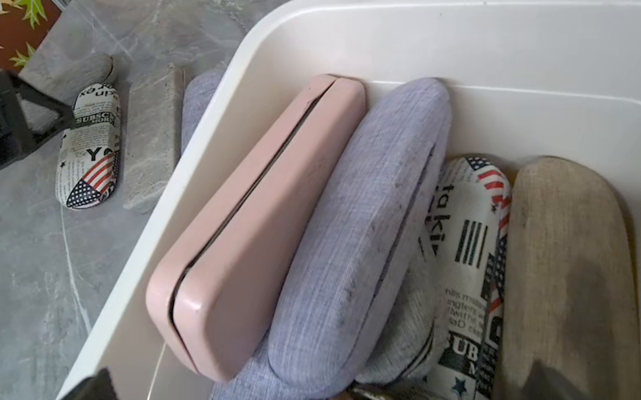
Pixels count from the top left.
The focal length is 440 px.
Give me the range from the camera to point (432, 16).
8.3 inches
Give me the range from the camera to point (336, 348).
6.9 inches
Give me the range from the camera to point (561, 228).
9.0 inches
Give me the range from the camera to point (639, 362).
8.6 inches
Give me the range from the camera to point (86, 137).
18.7 inches
Give me the range from the camera to point (382, 364).
7.8 inches
Point (336, 348) to point (382, 364), how far?
1.3 inches
Camera distance of point (21, 168)?
21.6 inches
